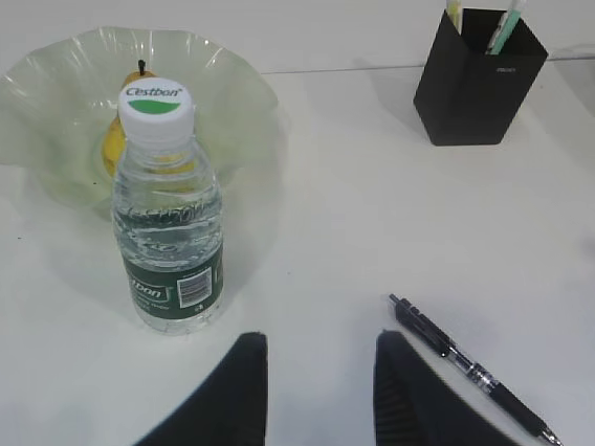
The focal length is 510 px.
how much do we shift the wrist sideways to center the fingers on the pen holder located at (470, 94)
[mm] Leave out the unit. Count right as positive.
136
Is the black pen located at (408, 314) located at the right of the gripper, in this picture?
Yes.
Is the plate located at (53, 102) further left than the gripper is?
Yes.
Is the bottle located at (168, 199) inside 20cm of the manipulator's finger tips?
Yes.
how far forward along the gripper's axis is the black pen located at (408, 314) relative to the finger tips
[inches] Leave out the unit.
8.9
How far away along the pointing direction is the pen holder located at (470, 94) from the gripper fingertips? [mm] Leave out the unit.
374
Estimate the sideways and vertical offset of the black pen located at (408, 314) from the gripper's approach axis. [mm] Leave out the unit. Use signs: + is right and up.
[66, -115]
